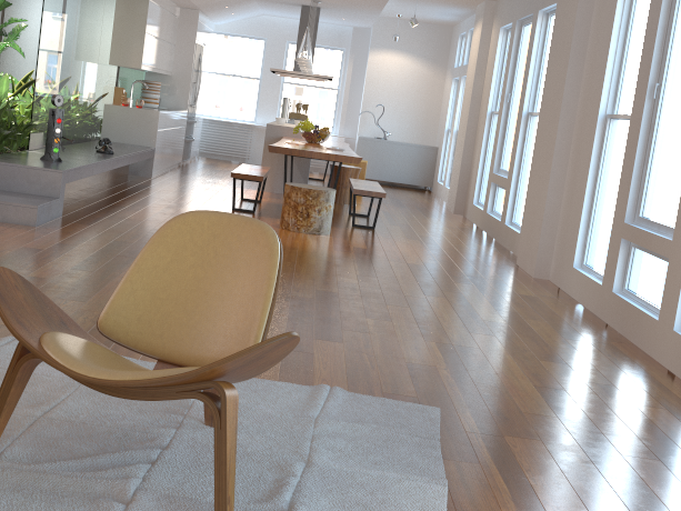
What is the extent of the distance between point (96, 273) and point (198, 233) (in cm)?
264

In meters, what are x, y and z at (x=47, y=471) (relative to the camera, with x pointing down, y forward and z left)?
(0.60, 2.73, 0.81)

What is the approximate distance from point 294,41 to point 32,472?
573 inches

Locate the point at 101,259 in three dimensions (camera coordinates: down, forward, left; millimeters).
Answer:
(24, 6090, 1490)

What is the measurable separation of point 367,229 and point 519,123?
1.87 m

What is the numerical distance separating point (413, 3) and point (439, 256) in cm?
625

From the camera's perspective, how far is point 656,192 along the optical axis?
6.02 meters

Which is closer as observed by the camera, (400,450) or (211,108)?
(400,450)

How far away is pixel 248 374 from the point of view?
275 cm

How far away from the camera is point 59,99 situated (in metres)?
8.10

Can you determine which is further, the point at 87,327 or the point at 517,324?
the point at 517,324

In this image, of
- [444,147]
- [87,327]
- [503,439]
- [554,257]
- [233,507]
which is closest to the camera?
[233,507]

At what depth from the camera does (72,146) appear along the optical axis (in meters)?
10.2

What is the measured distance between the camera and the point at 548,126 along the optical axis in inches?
320

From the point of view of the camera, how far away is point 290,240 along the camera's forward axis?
26.6 feet

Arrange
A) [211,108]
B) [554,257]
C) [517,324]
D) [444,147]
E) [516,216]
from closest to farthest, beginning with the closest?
1. [517,324]
2. [554,257]
3. [516,216]
4. [444,147]
5. [211,108]

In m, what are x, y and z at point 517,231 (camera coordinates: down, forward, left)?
(-0.23, 9.37, -1.66)

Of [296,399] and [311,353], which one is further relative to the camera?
[311,353]

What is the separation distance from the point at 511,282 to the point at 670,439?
140 inches

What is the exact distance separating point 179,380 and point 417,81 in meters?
14.2

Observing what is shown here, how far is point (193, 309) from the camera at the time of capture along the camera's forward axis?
3.06 metres

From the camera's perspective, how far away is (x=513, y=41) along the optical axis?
10753mm

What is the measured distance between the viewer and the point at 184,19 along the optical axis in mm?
13996
